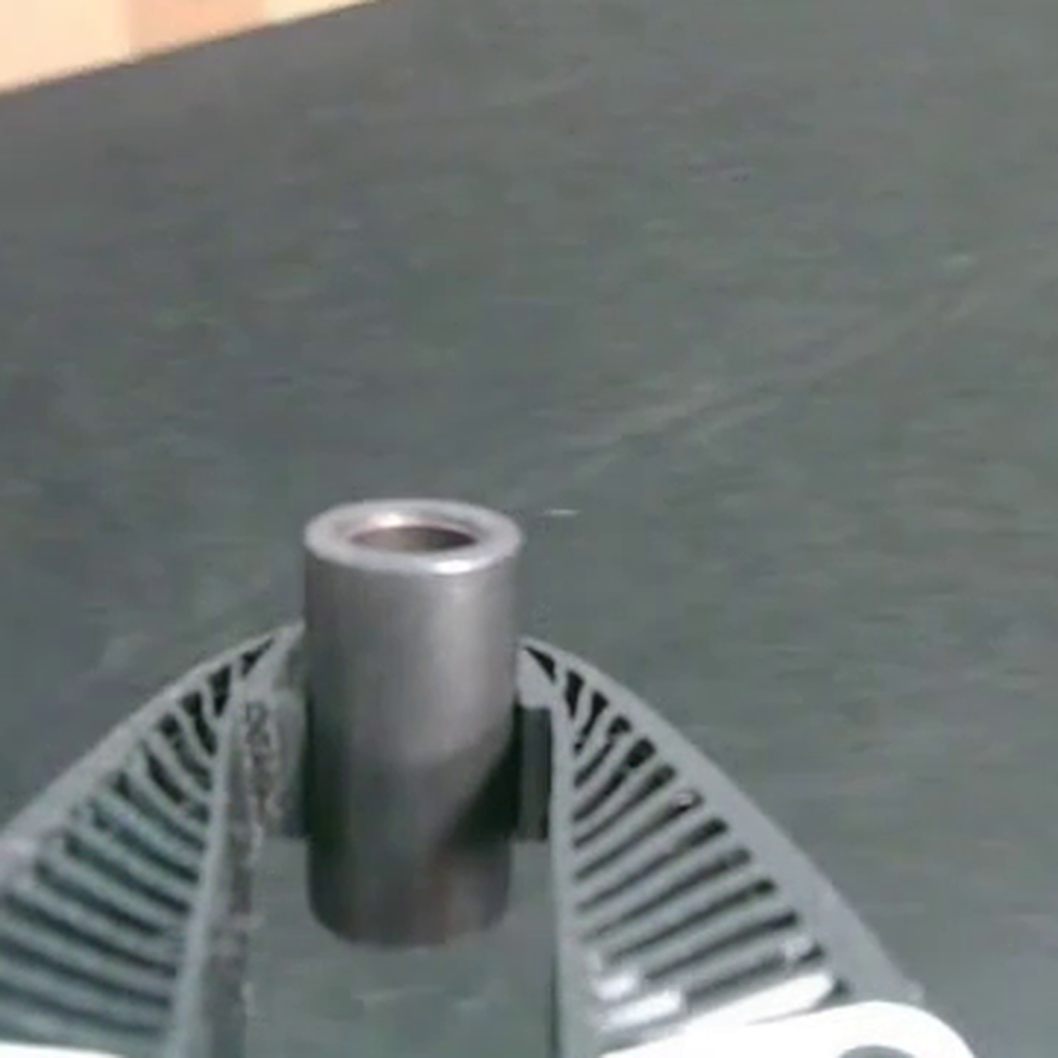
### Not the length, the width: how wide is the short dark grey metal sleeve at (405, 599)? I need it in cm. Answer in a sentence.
A grasp on the short dark grey metal sleeve at (405, 599) requires a jaw opening of about 1.9 centimeters.

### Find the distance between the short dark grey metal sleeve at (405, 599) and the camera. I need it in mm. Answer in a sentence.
The estimated depth of the short dark grey metal sleeve at (405, 599) from the camera is 114 millimeters.

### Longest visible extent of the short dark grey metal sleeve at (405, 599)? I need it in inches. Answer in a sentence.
Measured end to end, the short dark grey metal sleeve at (405, 599) is approximately 1.6 inches.

